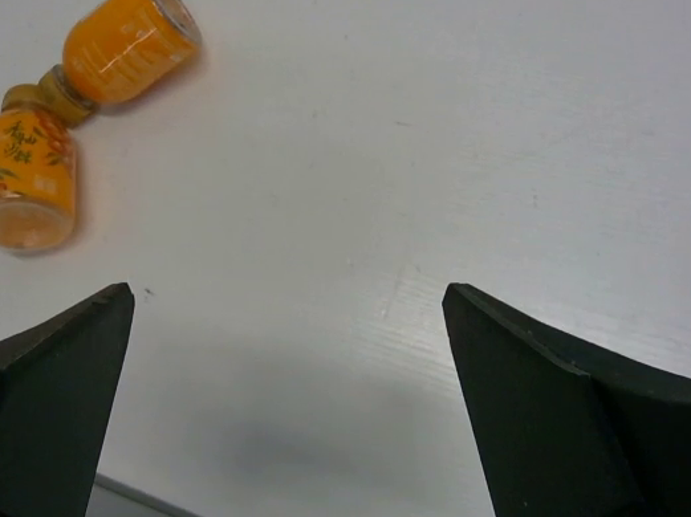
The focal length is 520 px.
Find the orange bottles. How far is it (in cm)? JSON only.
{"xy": [24, 178], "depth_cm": 32.3}
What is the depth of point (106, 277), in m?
0.363
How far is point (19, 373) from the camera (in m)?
0.090
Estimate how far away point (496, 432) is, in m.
0.112
